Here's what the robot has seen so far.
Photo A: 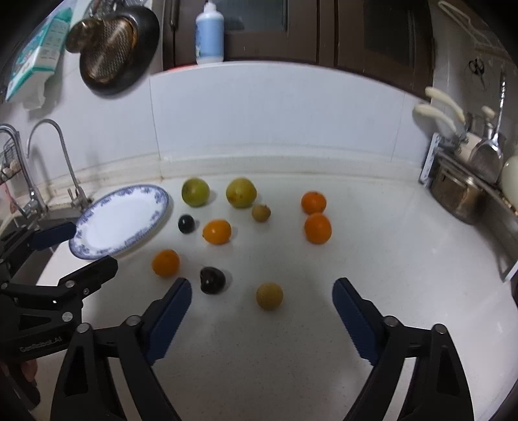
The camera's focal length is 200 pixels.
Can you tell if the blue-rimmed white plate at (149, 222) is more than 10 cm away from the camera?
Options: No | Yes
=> Yes
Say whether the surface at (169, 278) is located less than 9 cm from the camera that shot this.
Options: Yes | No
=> No
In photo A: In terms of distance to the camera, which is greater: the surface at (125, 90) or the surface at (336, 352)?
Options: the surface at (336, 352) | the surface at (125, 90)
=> the surface at (125, 90)
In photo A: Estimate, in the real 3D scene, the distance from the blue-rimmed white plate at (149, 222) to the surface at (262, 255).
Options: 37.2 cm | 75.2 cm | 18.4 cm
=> 18.4 cm
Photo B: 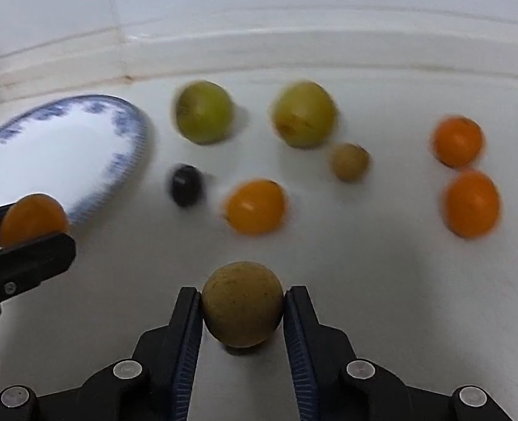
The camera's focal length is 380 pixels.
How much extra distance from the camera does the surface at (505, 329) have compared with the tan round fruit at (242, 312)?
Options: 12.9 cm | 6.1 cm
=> 6.1 cm
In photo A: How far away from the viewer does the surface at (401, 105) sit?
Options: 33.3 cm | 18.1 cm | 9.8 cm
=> 33.3 cm
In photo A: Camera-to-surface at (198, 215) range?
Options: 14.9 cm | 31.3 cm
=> 31.3 cm
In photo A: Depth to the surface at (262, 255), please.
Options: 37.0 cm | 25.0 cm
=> 25.0 cm
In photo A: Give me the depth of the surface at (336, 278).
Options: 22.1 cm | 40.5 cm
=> 22.1 cm
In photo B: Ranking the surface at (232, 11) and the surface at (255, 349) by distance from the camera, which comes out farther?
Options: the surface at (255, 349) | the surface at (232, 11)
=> the surface at (232, 11)
